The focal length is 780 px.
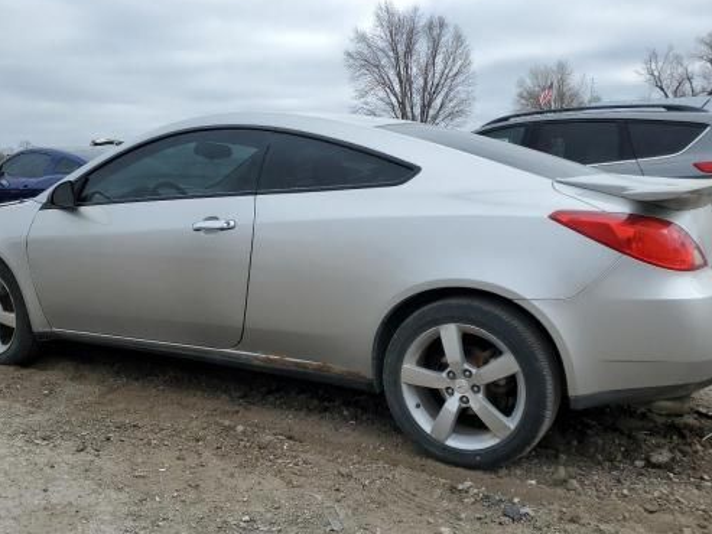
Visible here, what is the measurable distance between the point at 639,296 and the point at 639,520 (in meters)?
0.77

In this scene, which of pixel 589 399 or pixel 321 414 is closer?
pixel 589 399

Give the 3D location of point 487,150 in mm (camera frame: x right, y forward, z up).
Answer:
(565, 3379, 500)

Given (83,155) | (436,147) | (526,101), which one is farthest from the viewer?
(526,101)

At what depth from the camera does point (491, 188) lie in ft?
10.0

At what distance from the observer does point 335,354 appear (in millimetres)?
3342

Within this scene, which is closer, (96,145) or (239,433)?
(239,433)

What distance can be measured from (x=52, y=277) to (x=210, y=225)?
113 centimetres

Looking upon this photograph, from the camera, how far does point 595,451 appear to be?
325cm

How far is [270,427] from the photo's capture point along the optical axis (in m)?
3.52

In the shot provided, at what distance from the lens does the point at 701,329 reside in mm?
2784

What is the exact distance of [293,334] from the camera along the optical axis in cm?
341

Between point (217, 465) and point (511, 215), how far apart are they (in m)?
1.52

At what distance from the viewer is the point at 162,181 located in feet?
12.8

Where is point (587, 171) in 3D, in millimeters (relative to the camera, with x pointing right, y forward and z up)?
(1019, 3468, 423)

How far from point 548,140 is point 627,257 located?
4.42 m

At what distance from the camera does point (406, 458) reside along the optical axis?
3.19 m

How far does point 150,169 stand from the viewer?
3974 millimetres

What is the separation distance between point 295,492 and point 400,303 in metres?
0.84

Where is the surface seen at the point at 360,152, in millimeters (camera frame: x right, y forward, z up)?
(18, 3397, 498)

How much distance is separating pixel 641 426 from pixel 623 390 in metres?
0.75

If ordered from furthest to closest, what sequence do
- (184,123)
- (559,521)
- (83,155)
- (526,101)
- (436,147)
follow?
(526,101) → (83,155) → (184,123) → (436,147) → (559,521)

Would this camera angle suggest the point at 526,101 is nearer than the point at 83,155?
No
